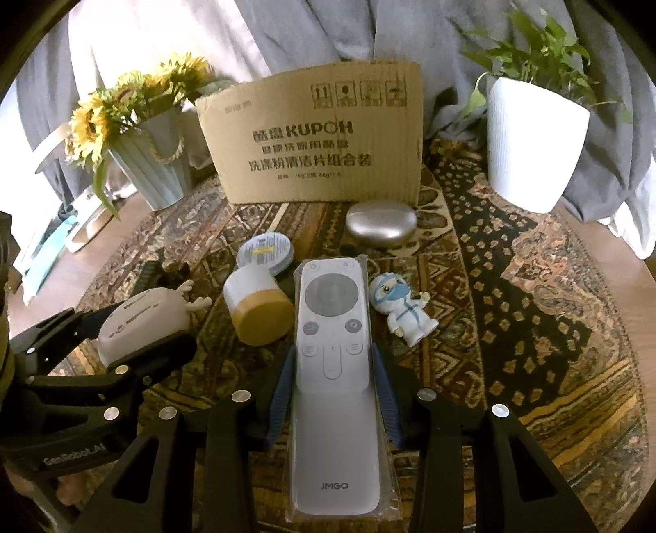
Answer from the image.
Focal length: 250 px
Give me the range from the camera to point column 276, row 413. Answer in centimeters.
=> 7.6 cm
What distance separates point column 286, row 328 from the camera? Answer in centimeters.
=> 15.8 cm
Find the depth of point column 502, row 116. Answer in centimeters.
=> 18.0 cm
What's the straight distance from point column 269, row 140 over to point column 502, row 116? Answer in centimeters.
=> 25.1 cm
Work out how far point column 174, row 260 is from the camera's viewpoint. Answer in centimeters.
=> 24.5 cm
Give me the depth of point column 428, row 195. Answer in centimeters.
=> 26.1 cm
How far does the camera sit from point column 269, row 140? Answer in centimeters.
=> 21.8 cm
